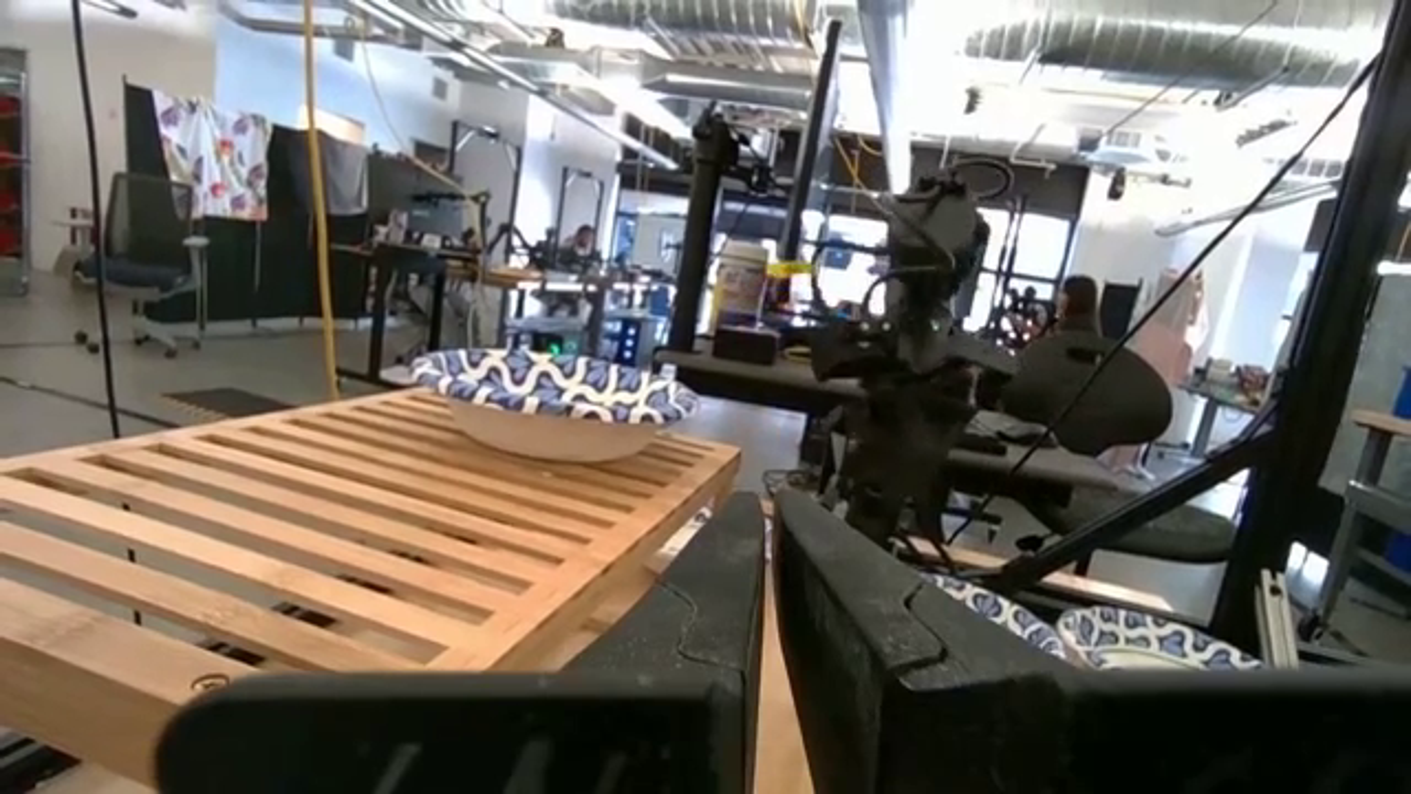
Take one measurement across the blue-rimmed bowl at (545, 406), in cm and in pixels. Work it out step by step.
Real size ≈ 13.3 cm
Opposite edges: (436, 392), (672, 422)
Size in the image = √((672 - 436)² + (422 - 392)²) = 238 px
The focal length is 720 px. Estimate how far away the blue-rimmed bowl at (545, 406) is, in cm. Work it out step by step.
Distance from the camera = focal length · real size / size in the image = 720 · 13.3 / 238 = 40.2 cm
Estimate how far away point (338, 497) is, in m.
0.326
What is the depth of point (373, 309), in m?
3.632
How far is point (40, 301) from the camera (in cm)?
386.4
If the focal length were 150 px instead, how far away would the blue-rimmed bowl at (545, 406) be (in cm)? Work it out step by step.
Distance from the camera = focal length · real size / size in the image = 150 · 13.3 / 238 = 8.4 cm
